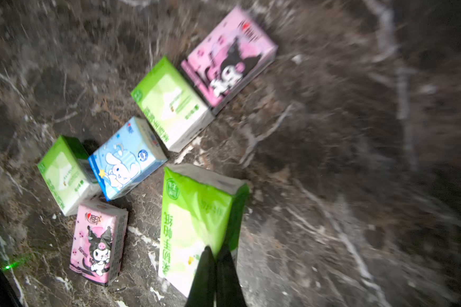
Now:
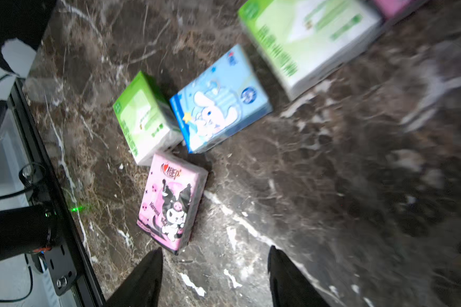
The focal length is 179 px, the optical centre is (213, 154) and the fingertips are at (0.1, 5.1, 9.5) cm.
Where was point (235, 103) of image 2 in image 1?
[135, 161]
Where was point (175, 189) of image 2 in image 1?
[98, 232]
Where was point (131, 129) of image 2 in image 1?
[56, 186]
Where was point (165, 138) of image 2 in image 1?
[87, 190]
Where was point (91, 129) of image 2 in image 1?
[20, 185]
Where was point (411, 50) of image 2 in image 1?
[238, 118]
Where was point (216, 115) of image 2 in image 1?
[123, 171]
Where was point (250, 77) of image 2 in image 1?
[142, 142]
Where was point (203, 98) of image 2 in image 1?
[112, 158]
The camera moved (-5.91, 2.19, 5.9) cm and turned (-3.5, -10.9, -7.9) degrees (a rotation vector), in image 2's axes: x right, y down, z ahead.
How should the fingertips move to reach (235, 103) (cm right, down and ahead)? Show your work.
Same point in image 1: (135, 161)
Lens distortion: small
With the camera's turn undone = (135, 161) rotated by (3.5, 10.9, 7.9) degrees = (173, 142)
Shift in x = 173 - 235 = -62 px
Pixels from centre = 173 - 213 = -40 px
Depth = (focal length · move right - pixels from centre · move ahead) / shift = (179 · (-5.91) - (-40) · 5.9) / (-62) = (-1057.89 - (-236)) / (-62) = -821.89 / (-62) = 13.3 cm
Right of the camera ≈ 1.7 cm
Down from the camera ≈ -3.6 cm
Offset = (right, down, depth) - fingertips = (1.7, -3.6, 13.3) - (0.1, 5.1, 9.5) = (1.6, -8.7, 3.8) cm
Would the fingertips close on that exact spot? no
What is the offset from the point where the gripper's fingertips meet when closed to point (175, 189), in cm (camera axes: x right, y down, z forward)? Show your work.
Same point in image 1: (98, 232)
Lens distortion: small
With the camera's turn undone = (98, 232) rotated by (3.5, 10.9, 7.9) degrees = (136, 200)
Shift in x = 136 - 175 = -39 px
Pixels from centre = 136 - 213 = -77 px
Depth = (focal length · move right - pixels from centre · move ahead) / shift = (179 · (-5.91) - (-77) · 5.9) / (-39) = (-1057.89 - (-454.3)) / (-39) = -603.59 / (-39) = 15.5 cm
Right of the camera ≈ -3.3 cm
Down from the camera ≈ 2.8 cm
Offset = (right, down, depth) - fingertips = (-3.3, 2.8, 15.5) - (0.1, 5.1, 9.5) = (-3.4, -2.3, 6.0) cm
Would the fingertips close on that exact spot? no
